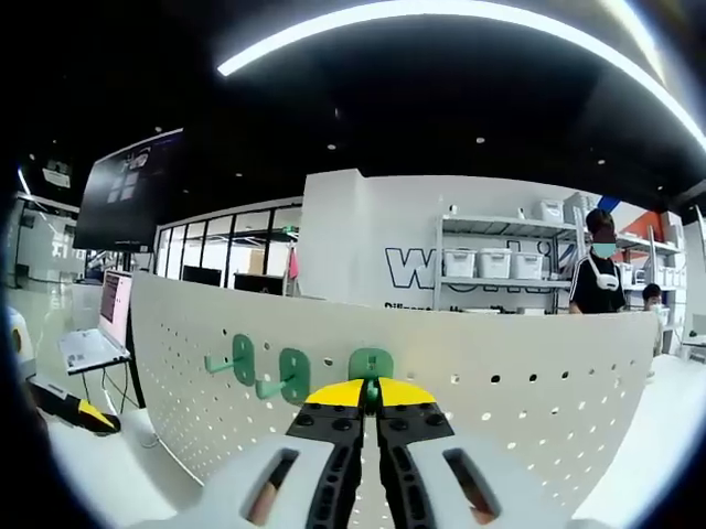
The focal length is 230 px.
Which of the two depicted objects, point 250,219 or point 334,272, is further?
point 250,219

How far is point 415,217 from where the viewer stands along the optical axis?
8.685ft

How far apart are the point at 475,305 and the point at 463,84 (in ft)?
7.274

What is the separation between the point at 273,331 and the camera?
154 mm

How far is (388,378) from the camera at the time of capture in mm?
118

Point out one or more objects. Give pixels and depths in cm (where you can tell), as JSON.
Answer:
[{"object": "laptop", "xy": [94, 344]}, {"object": "pegboard", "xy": [519, 408], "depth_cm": 10.2}]

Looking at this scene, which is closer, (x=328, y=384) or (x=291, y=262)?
(x=328, y=384)

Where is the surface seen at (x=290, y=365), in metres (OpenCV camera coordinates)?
(-0.052, 0.066, 0.148)

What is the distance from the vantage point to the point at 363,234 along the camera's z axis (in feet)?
9.164

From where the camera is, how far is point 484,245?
238.1 cm

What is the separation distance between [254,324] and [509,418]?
190mm

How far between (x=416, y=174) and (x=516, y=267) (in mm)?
1708

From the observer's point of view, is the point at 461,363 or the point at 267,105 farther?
the point at 267,105

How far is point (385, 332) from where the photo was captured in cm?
13.2

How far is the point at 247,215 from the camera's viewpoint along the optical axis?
4074 mm

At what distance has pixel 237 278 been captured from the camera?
136.70 inches

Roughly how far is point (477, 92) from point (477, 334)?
2328 millimetres

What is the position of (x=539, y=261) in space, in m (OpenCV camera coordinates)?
(1.595, -0.082, 1.699)
